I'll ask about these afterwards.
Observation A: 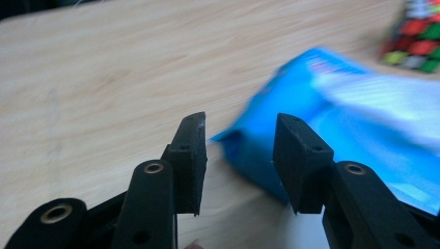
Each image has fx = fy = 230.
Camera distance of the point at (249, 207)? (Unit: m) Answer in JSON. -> {"answer_m": 0.17}
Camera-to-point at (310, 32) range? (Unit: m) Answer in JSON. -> {"answer_m": 0.31}
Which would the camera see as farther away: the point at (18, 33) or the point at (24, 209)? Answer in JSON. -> {"answer": "point at (18, 33)"}
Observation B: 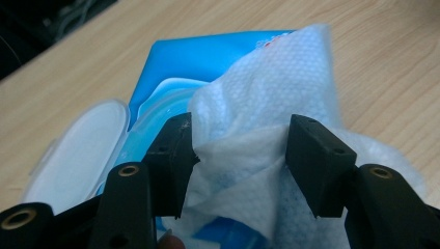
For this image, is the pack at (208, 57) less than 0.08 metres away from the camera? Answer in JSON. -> {"answer": false}
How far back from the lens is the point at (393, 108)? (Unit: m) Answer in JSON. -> {"answer_m": 0.16}
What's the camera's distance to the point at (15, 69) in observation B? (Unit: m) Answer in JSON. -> {"answer_m": 0.97}
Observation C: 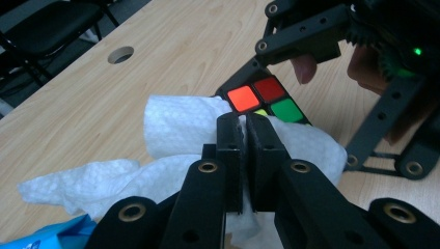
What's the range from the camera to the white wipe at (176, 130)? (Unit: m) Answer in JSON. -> {"answer_m": 0.10}
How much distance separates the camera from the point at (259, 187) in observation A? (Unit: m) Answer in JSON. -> {"answer_m": 0.18}
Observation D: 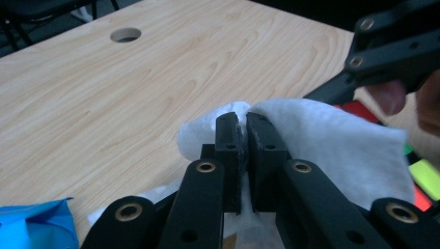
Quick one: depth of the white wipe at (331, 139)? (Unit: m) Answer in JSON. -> {"answer_m": 0.08}
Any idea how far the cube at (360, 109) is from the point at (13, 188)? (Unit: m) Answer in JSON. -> {"answer_m": 0.27}
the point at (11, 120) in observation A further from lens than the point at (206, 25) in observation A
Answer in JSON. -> {"answer": false}
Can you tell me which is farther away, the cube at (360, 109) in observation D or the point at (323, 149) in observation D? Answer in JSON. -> {"answer": "cube at (360, 109) in observation D"}
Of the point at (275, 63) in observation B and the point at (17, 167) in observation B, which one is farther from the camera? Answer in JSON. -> {"answer": "point at (17, 167) in observation B"}
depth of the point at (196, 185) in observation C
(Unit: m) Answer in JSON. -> {"answer_m": 0.06}
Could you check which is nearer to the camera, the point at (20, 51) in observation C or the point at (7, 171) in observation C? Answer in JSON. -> {"answer": "point at (7, 171) in observation C"}
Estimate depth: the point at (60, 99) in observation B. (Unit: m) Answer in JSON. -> {"answer_m": 0.27}
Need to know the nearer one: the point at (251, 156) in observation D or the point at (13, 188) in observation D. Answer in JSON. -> {"answer": "point at (251, 156) in observation D"}
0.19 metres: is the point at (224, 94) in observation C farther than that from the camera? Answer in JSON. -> {"answer": false}
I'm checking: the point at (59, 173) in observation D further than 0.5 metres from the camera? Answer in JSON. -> {"answer": false}
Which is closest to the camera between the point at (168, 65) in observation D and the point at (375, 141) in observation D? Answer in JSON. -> {"answer": "point at (375, 141) in observation D"}
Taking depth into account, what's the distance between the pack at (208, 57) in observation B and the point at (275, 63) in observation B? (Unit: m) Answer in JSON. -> {"answer_m": 0.04}
